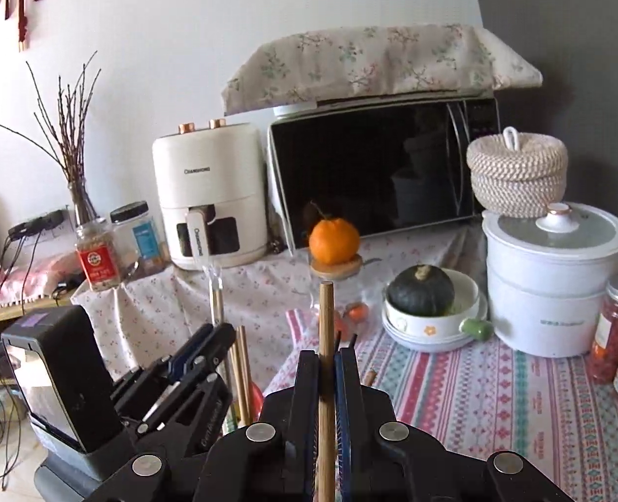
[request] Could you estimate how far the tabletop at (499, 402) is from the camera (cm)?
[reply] Approximately 40.5 cm.
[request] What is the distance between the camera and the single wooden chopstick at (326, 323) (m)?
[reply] Around 0.134 m.
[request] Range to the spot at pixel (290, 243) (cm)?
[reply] Estimated at 70.3 cm.
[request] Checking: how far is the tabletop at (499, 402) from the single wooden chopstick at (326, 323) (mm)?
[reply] Estimated: 403 mm.
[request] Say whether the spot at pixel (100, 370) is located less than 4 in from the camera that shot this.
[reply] No
